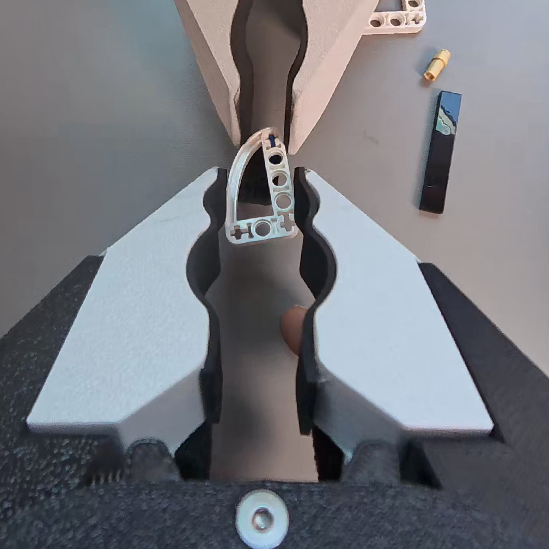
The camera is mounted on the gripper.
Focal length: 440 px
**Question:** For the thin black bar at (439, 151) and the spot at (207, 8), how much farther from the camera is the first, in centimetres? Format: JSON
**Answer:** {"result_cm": 5}

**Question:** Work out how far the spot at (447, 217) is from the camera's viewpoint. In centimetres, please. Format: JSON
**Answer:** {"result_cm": 16}

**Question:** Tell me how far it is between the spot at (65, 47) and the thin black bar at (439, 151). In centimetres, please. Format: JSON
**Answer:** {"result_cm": 15}

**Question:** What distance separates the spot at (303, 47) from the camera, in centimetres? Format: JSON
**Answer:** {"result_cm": 12}

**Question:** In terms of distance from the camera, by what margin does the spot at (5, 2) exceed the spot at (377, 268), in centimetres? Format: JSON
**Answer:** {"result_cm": 7}

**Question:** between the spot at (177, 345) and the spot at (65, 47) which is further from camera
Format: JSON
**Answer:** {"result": "spot at (65, 47)"}

